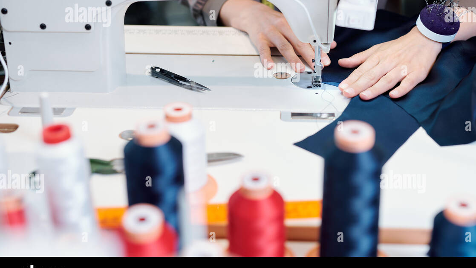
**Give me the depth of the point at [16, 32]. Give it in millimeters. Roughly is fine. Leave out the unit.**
1218

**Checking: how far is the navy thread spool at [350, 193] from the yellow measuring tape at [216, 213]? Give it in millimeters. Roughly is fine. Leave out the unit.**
201

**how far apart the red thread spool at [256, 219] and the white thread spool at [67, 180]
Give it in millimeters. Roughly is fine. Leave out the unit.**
215

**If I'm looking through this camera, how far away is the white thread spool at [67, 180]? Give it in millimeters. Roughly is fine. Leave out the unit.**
844

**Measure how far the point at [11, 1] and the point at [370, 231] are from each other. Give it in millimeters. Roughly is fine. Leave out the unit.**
684

